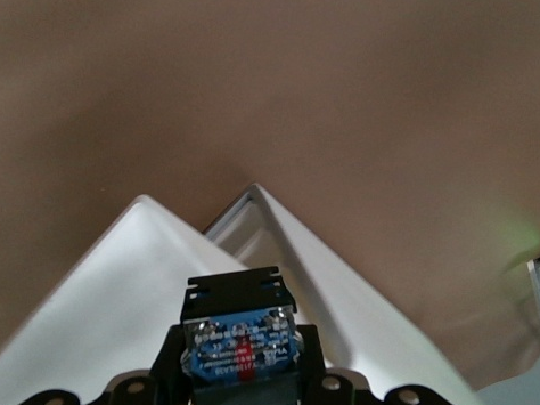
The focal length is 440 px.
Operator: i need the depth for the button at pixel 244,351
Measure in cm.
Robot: around 13.5 centimeters
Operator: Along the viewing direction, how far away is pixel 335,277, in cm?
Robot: around 39.3 centimeters
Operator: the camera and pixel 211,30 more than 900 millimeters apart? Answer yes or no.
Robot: no
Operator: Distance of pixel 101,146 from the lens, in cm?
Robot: around 43.2 centimeters
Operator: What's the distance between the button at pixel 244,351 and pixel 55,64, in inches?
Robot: around 14.2 inches
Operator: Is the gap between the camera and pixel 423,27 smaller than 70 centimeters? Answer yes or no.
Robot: yes
